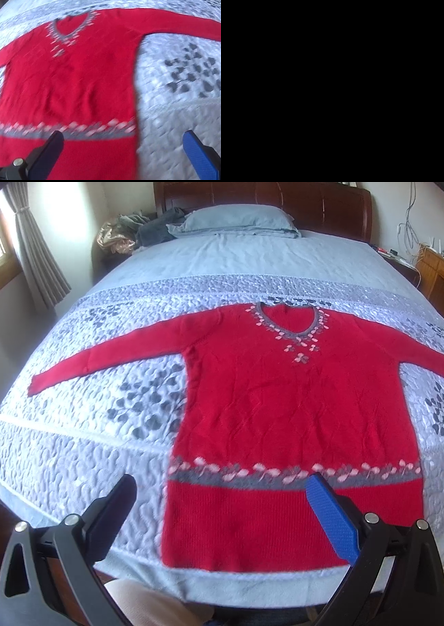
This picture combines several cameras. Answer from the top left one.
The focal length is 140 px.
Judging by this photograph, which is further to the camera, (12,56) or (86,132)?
(12,56)

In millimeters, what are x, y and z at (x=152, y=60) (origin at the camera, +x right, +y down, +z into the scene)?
(93, -66, 308)

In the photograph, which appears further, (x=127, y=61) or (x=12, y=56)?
(x=12, y=56)

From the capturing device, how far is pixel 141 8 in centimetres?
43.1

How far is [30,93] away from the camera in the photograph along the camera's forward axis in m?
0.321

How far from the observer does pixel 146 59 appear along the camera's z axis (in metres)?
0.313

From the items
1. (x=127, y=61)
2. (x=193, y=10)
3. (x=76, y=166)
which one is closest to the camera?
(x=76, y=166)

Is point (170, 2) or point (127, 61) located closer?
point (127, 61)

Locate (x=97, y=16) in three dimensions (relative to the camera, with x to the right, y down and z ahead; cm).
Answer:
(-4.9, -25.7, 45.7)

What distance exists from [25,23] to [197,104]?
29.36 inches

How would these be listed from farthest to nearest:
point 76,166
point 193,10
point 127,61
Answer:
1. point 193,10
2. point 127,61
3. point 76,166

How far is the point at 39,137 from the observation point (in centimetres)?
26.0

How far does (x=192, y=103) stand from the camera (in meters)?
0.242

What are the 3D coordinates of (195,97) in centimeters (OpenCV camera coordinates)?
(16.5, 1.4, 24.6)

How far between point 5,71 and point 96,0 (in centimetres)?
46.3

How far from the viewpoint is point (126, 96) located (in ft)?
0.901

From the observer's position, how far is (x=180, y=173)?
7.47 inches

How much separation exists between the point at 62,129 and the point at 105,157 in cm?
9.9

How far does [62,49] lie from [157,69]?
10.66 inches

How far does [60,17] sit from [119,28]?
0.285 m

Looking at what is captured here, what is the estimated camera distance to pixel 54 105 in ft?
0.959

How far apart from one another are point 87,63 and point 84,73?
0.096 ft

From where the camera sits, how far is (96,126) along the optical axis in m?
0.256
